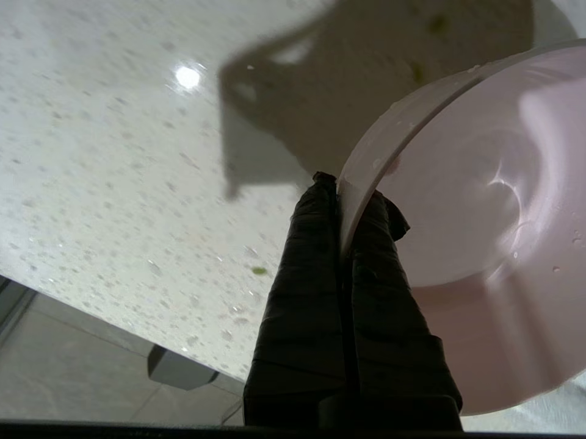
point [167, 394] z-depth:
1.509 m
point [535, 306] → point [137, 389] length:
1.592 m
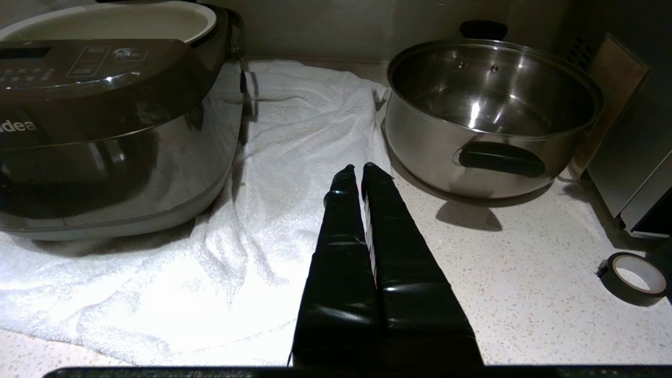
point [155, 21] z-depth:
0.453 m
point [186, 337] → point [103, 105] length:
0.179 m
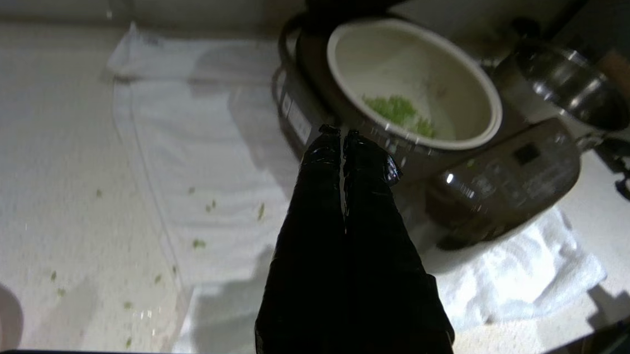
point [354, 68] z-depth:
0.531 m
point [100, 85] → point [402, 194] length:
0.453 m
